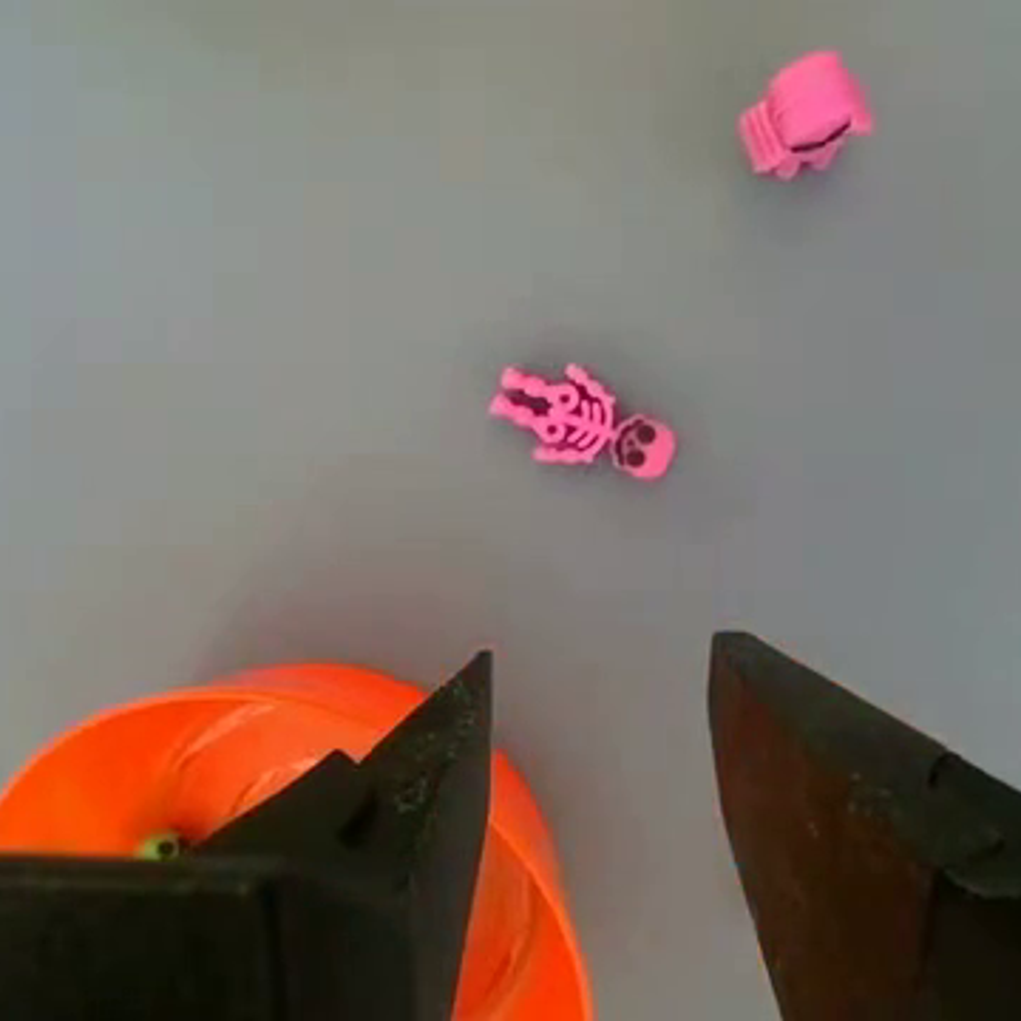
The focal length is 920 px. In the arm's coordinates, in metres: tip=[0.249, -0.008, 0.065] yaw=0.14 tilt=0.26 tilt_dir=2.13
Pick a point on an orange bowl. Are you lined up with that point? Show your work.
Orange bowl: pixel (245, 764)
Where the gripper would land: (586, 570)
Offset right in the picture ~ -0.073 m
Offset up in the picture ~ -0.044 m
Picture right, in the arm's axes = (cos(yaw), sin(yaw)) = (cos(0.14), sin(0.14)) = (0.990, 0.140)
Picture up, in the arm's axes = (-sin(yaw), cos(yaw)) = (-0.140, 0.990)
Move = offset right * picture right + offset up * picture up = -0.073 * (0.990, 0.140) + (-0.044) * (-0.140, 0.990) = (-0.066, -0.054) m
Target = tip + move = (0.249, -0.008) + (-0.066, -0.054) = (0.183, -0.062) m
Length of the move = sqrt((-0.066)**2 + (-0.054)**2) = 0.085 m
Lined up (within 0.02 m)? 0.085 >= 0.02, so no
